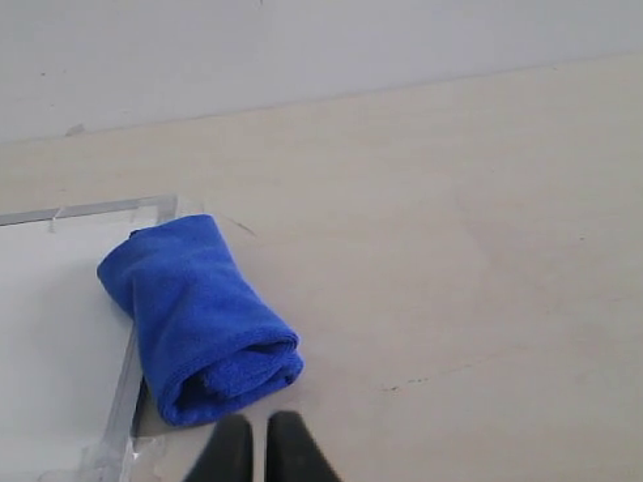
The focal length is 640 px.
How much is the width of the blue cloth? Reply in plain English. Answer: Width-wise, the blue cloth comes in at 6.9 cm.
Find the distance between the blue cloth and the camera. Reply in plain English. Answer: Along the camera's viewing axis, the blue cloth is 31.7 cm out.
